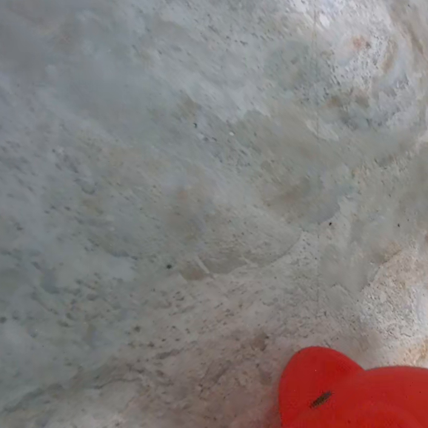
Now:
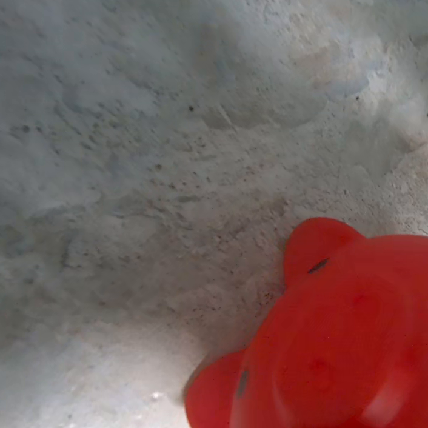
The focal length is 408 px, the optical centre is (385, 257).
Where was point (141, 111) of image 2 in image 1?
[119, 279]
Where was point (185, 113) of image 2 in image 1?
[164, 272]
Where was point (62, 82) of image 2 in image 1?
[40, 267]
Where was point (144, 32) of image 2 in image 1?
[122, 205]
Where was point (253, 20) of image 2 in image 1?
[226, 174]
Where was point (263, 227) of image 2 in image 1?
[245, 366]
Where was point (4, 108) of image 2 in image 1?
out of view
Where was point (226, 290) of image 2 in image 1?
out of view
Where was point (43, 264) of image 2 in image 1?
out of view
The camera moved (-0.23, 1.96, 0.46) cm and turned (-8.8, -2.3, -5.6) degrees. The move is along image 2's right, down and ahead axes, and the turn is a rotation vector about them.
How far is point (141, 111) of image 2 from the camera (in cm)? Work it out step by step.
In image 1: (119, 279)
Lens distortion: small, but non-square pixels can throw off triangulation
Estimated depth ~ 11.8 cm
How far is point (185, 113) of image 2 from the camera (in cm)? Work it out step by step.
In image 1: (164, 272)
Lens distortion: small, but non-square pixels can throw off triangulation
Estimated depth ~ 12.7 cm
